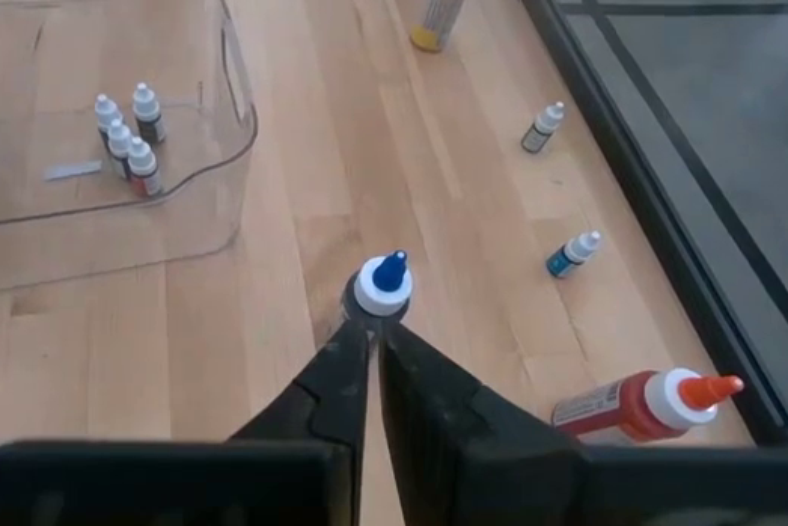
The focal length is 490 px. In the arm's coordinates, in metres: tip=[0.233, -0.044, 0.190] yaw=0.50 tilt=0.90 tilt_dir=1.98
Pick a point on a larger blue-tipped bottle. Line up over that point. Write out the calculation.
Larger blue-tipped bottle: at (383, 287)
Where the gripper would land: (303, 476)
Gap right in the picture ≈ 0.028 m
Gap up in the picture ≈ 0.075 m
Picture right, in the arm's axes = (cos(yaw), sin(yaw)) = (cos(0.50), sin(0.50)) = (0.878, 0.479)
Picture up, in the arm's axes = (-sin(yaw), cos(yaw)) = (-0.479, 0.878)
Move = gap right × picture right + gap up × picture up = 0.028 × (0.878, 0.479) + 0.075 × (-0.479, 0.878) = (-0.011, 0.079) m
Goal = tip + move = (0.233, -0.044) + (-0.011, 0.079) = (0.222, 0.035) m
Distance to move = √((-0.011)² + 0.079²) = 0.080 m
Already lined up (within 0.02 m)? 0.080 ≥ 0.02, so no
